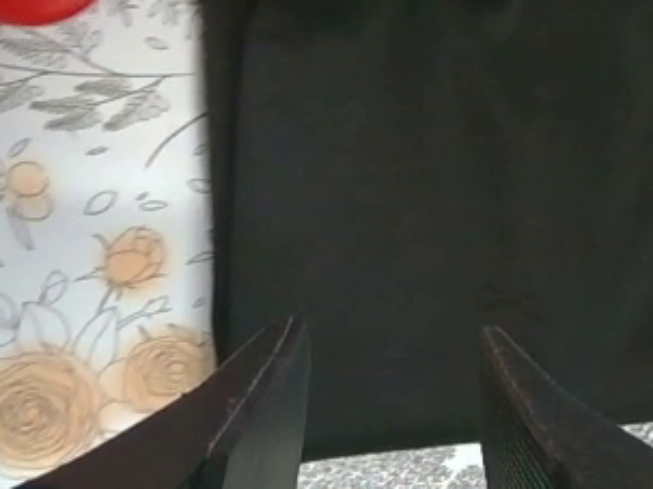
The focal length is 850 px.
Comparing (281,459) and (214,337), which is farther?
(214,337)

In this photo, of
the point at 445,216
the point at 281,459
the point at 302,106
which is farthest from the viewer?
the point at 445,216

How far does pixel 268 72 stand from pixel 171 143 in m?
0.037

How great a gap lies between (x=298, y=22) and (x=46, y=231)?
9.8 centimetres

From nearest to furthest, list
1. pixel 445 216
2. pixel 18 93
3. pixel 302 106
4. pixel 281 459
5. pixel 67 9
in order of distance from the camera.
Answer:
pixel 281 459 < pixel 67 9 < pixel 18 93 < pixel 302 106 < pixel 445 216

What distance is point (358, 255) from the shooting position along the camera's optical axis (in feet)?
0.930

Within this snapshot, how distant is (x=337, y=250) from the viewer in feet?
0.924

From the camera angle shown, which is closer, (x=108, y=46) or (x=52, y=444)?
(x=108, y=46)

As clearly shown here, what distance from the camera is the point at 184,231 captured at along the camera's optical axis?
0.877 feet

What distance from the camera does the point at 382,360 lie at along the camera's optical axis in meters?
0.292

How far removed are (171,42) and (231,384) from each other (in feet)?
0.543

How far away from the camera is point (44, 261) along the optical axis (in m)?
0.257

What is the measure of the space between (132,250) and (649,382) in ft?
0.660

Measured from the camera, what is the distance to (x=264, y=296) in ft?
0.909

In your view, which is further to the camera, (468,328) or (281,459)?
(468,328)

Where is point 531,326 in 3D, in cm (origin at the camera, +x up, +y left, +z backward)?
(-2.9, -7.4, -29.9)

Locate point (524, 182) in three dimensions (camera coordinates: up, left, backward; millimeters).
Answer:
(22, -70, -292)

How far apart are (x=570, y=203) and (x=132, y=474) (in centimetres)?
24.3

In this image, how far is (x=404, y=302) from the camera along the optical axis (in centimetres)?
29.1

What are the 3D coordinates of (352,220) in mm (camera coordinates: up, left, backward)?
(8, -9, -281)

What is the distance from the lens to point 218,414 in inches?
3.96

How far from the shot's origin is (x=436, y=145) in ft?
0.924
